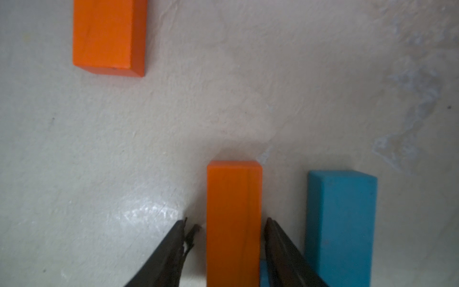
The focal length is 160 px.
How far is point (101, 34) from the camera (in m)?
0.078
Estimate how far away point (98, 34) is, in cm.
7.8
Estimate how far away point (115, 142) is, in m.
0.094
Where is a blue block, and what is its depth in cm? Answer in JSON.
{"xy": [341, 192], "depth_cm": 8.4}
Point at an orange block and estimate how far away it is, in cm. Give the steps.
Pixel: (233, 177)
Opposite edges: (206, 223), (260, 224)
Span in the image = √((260 - 206)² + (224 - 223)²) = 54 px
Physical span ≈ 2.7 cm
Distance = focal length · physical span / span in the image = 160 · 2.7 / 54 = 8.0 cm
